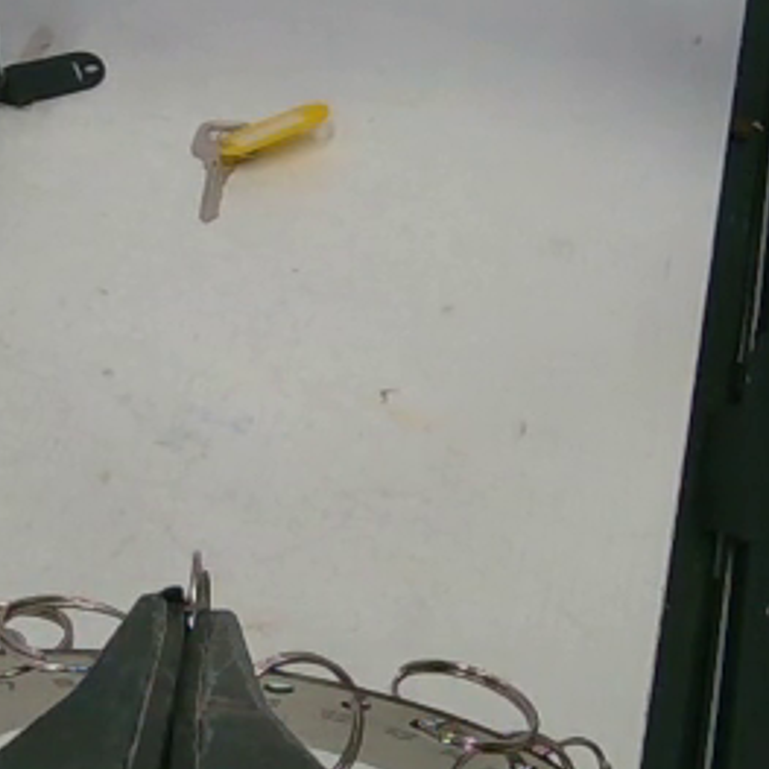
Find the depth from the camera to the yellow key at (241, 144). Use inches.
I'd estimate 18.2 in.

